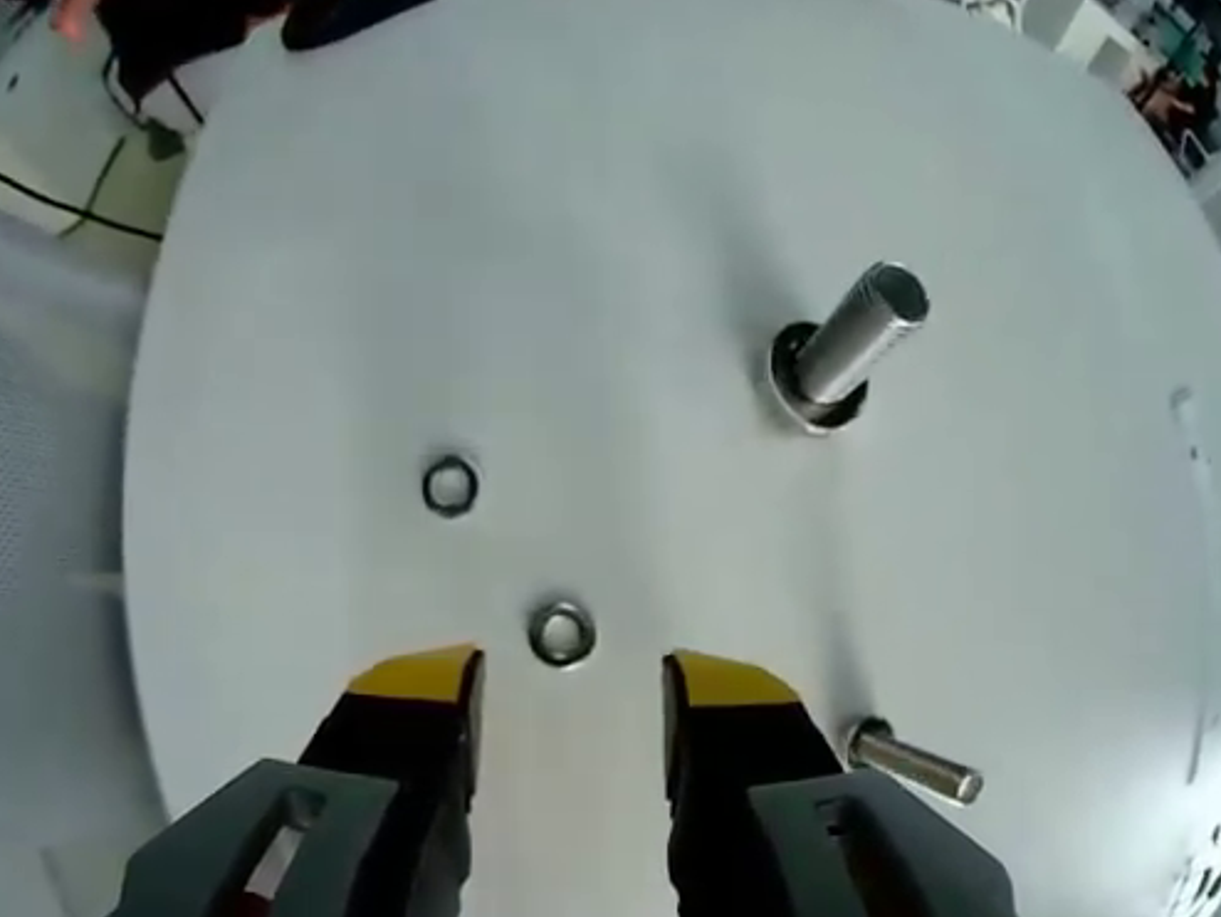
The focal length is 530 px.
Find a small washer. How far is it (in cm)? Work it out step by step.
Location: (451, 485)
Edge pixels: (451, 456), (451, 517)
Size in pixels = 517 - 456 = 61 px
Actual size: about 1.9 cm
Depth = focal length * actual size / size in pixels = 530 * 1.9 / 61 = 16.5 cm
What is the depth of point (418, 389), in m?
0.166
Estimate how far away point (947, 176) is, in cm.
19.1
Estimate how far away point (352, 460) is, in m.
0.159
